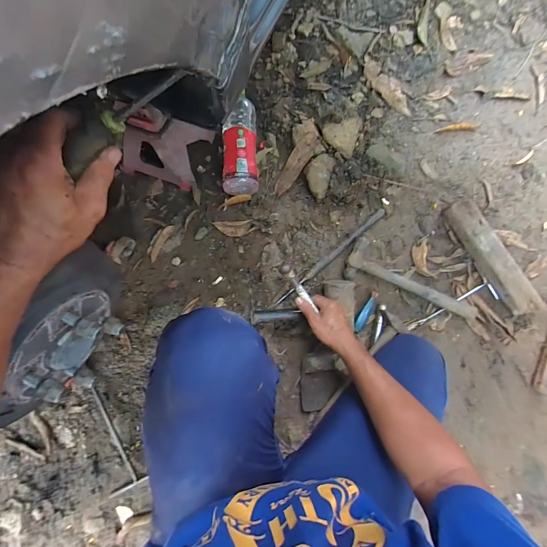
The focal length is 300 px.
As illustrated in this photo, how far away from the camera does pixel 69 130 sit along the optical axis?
0.716 feet

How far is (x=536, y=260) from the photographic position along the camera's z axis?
785 millimetres

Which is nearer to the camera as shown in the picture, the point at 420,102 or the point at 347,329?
the point at 347,329

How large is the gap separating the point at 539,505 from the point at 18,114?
1.074 metres

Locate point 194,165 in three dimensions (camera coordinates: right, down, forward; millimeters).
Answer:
(-204, -278, 770)

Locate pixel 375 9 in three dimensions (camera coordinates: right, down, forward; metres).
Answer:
(0.283, -0.734, 0.830)

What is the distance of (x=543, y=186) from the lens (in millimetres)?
841

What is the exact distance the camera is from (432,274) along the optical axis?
744 millimetres

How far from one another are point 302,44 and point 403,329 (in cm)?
77.5

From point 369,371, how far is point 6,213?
1.597 ft

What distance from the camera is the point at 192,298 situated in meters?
0.719

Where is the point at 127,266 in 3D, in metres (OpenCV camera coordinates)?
(-0.367, -0.019, 0.747)

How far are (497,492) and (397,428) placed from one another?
520 mm

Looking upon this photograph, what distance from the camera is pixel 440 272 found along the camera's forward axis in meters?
0.744

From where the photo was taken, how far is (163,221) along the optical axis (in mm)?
759

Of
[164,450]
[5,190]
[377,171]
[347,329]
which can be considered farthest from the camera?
[377,171]

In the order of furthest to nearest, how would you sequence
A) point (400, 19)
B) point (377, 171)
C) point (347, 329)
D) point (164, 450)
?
point (400, 19) → point (377, 171) → point (347, 329) → point (164, 450)

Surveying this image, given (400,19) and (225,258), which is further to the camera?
(400,19)

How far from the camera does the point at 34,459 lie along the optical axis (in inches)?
29.21

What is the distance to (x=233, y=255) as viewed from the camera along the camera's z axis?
74.3 centimetres

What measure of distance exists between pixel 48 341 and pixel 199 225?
0.466 m

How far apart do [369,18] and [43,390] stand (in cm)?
109.7

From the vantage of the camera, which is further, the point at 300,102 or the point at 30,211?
the point at 300,102
